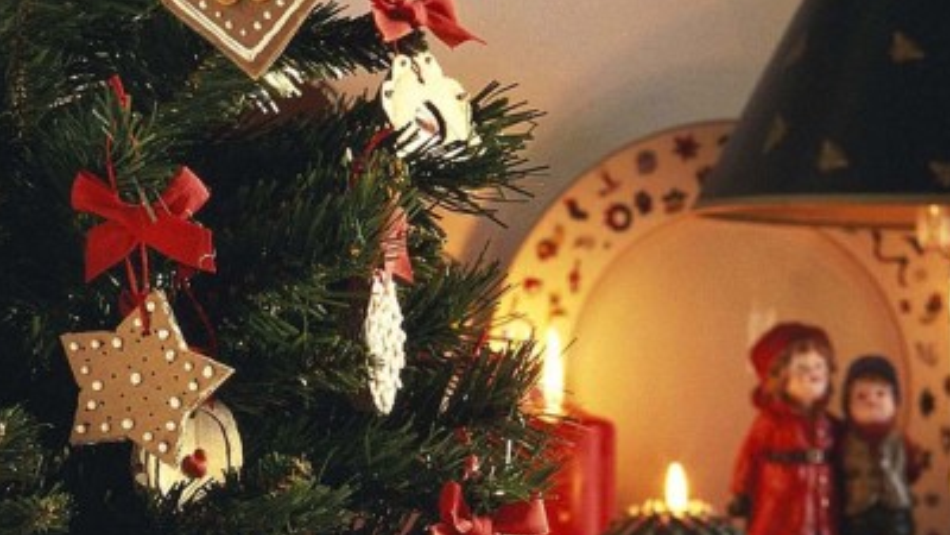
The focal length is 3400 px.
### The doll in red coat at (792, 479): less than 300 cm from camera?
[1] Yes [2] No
[1]

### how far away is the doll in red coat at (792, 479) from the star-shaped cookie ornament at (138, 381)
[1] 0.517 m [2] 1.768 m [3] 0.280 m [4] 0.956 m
[4]

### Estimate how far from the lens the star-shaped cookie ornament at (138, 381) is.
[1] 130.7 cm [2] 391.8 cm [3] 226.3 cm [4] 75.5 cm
[1]

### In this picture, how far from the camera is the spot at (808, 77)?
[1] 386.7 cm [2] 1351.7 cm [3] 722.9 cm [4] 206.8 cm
[4]

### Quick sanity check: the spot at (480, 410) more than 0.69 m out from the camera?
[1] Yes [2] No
[1]

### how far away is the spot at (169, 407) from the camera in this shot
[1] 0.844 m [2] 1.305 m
[2]

